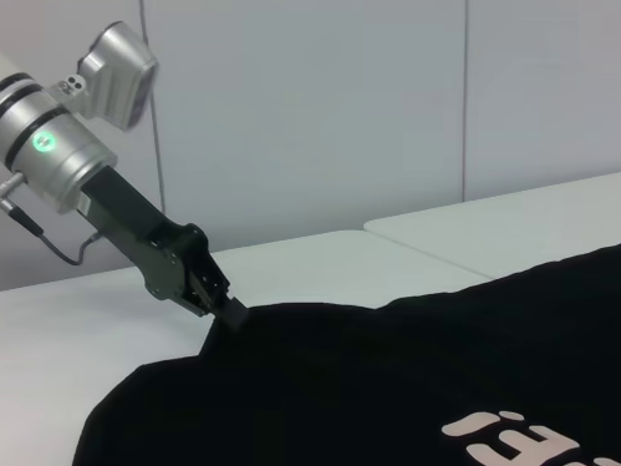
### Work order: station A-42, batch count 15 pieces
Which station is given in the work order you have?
Station A-42

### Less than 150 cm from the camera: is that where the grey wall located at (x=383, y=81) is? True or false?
True.

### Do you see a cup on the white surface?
No, there's no cup.

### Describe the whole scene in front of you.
A silver robot arm with a black gripper reaches in from the left and touches a large piece of black fabric with a pale printed design. The fabric is spread over a white surface, with a pale panelled wall behind it.

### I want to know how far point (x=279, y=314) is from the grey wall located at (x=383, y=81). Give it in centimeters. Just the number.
42.7

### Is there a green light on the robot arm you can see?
Yes, a small green light is glowing on the arm.

